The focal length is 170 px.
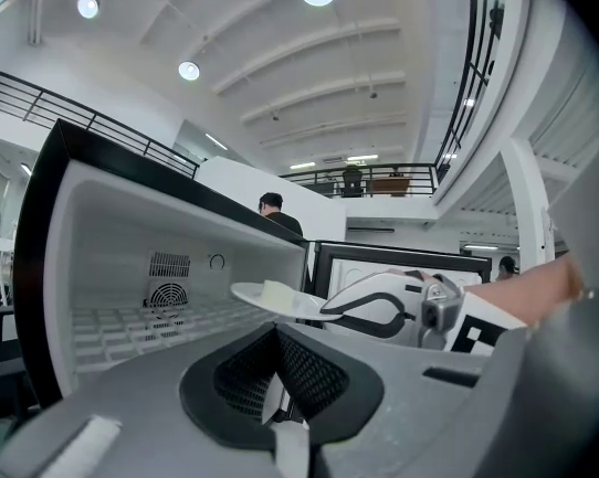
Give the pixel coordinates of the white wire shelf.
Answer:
(135, 321)

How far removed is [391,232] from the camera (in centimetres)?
388.3

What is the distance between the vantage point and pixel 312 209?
249.8 cm

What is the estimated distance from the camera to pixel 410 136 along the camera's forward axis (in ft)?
13.945

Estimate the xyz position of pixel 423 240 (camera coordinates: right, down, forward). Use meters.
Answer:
(3.005, 0.011, 3.628)

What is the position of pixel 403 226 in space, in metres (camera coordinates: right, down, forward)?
(2.550, -0.303, 3.810)

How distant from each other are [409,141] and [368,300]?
6330 millimetres

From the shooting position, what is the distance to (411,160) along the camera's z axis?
15.122ft

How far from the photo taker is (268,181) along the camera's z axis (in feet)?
9.538

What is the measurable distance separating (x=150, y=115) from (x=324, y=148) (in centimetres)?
554.7

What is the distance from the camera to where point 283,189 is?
2.753 m

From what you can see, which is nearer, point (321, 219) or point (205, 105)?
point (321, 219)

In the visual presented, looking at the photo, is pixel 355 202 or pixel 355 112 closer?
pixel 355 202

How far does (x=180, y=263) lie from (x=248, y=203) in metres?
2.762

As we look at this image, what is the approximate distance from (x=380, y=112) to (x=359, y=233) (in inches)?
145.04

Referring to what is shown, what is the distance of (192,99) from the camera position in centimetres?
337.5

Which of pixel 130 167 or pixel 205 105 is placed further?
pixel 205 105

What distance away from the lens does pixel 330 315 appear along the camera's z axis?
180 mm
